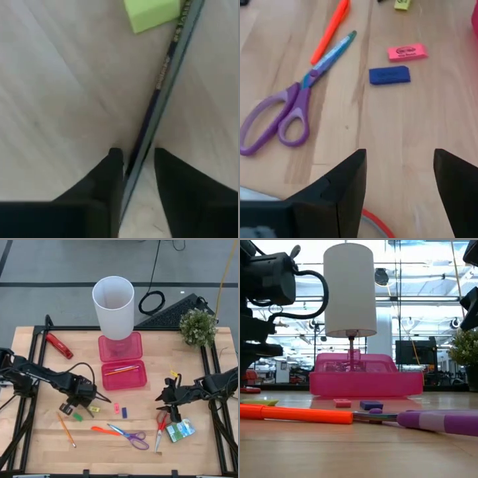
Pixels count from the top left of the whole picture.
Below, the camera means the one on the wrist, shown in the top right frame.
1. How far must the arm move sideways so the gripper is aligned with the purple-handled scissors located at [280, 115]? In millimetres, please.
124 millimetres to the left
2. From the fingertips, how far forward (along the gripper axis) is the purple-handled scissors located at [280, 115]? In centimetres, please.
13.4 centimetres
